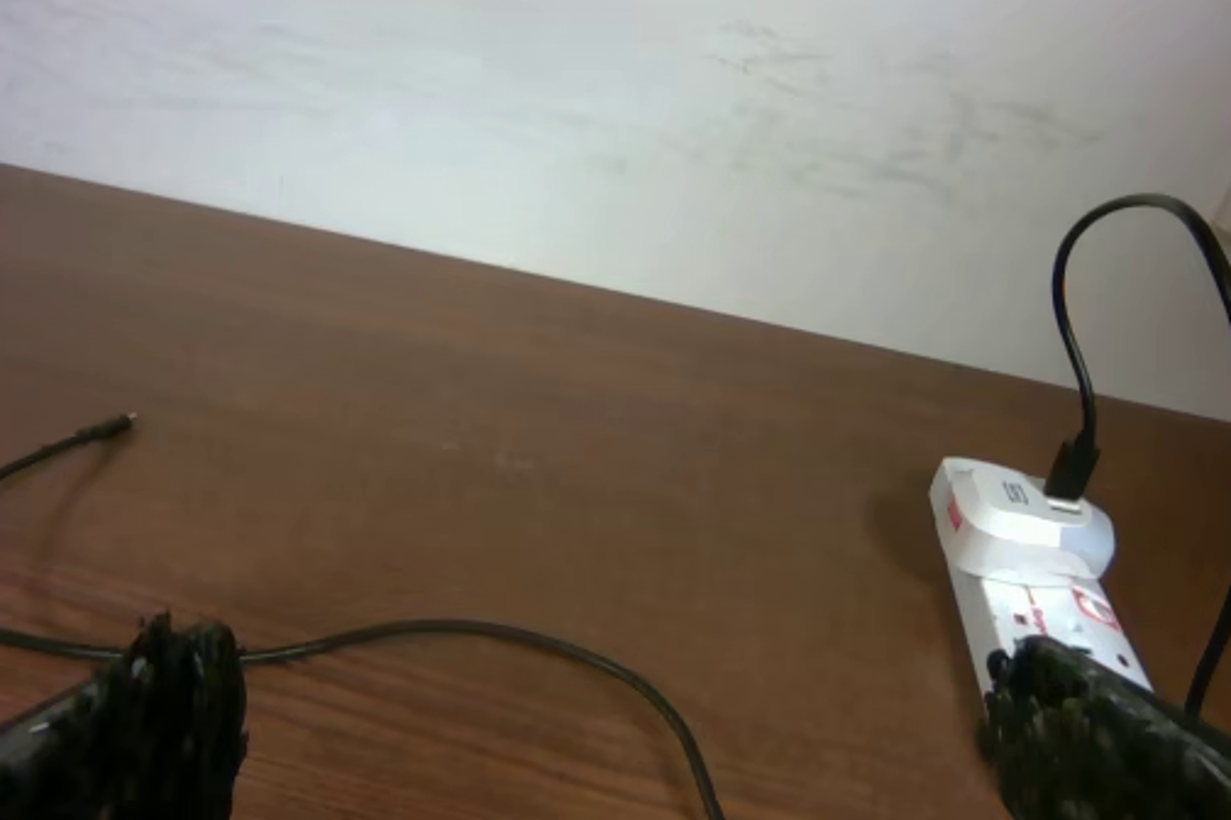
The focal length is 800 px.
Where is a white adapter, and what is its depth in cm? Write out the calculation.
Pixel: (1024, 540)
Opposite edges: (955, 596), (1109, 559)
Span in the image = sqrt((1109 - 955)^2 + (596 - 559)^2) = 158 px
Actual span ≈ 6.9 cm
Depth = focal length * actual span / span in the image = 800 * 6.9 / 158 = 34.9 cm
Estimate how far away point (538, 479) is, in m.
0.41
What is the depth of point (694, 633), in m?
0.33
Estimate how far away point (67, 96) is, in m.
0.62
